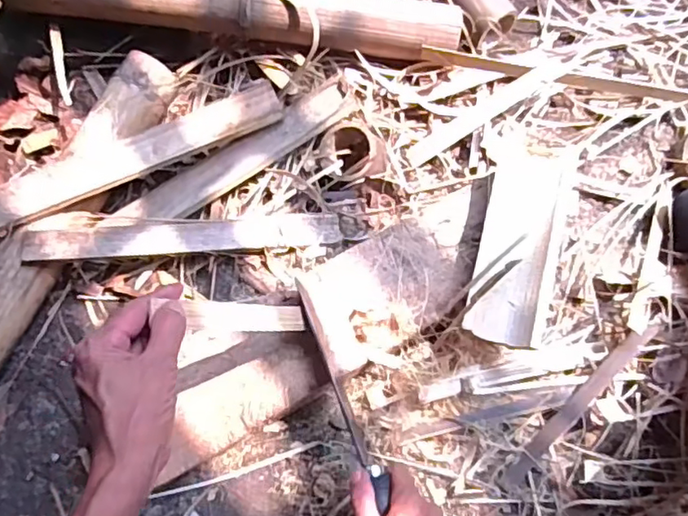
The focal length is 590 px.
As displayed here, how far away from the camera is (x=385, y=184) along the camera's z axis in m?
0.71

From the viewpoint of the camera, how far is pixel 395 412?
2.059 feet

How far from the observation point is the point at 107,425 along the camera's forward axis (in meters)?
0.39

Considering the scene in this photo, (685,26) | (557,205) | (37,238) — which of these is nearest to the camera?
(557,205)

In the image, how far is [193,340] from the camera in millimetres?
643

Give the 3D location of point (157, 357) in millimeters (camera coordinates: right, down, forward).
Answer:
(-127, 68, 420)

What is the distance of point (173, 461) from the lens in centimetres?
63.3

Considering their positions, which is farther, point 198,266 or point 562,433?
point 198,266

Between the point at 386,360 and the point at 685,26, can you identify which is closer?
the point at 386,360

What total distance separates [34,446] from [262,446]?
10.05 inches

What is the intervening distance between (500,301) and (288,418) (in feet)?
0.86

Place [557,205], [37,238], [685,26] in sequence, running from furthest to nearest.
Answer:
[685,26]
[37,238]
[557,205]

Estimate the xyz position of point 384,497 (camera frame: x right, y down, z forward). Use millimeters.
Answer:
(36, 211, 530)

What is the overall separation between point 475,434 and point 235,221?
36.6cm

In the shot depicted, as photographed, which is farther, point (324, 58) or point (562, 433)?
point (324, 58)

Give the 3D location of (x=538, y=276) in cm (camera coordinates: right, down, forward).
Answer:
(20.1, 1.9, 60.3)

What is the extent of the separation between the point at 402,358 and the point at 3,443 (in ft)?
1.49

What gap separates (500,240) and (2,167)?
647 mm

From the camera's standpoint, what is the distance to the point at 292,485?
24.95 inches

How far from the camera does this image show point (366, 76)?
765mm

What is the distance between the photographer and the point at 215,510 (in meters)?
0.64

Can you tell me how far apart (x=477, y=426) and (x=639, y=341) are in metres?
0.19

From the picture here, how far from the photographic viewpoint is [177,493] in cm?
64.3
